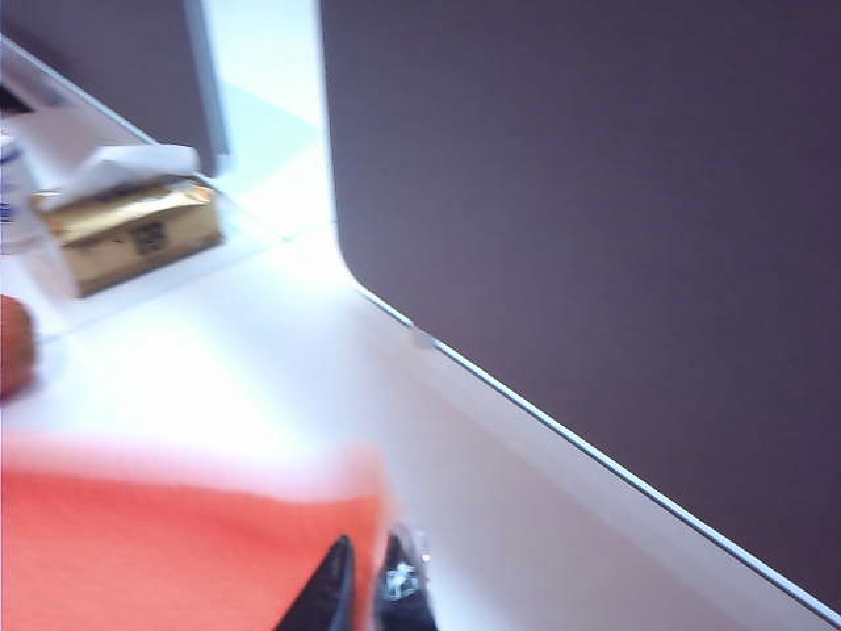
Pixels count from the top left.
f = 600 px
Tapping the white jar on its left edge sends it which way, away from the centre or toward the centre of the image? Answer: Toward the centre
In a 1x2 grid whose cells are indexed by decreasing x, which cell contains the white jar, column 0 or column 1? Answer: Column 1
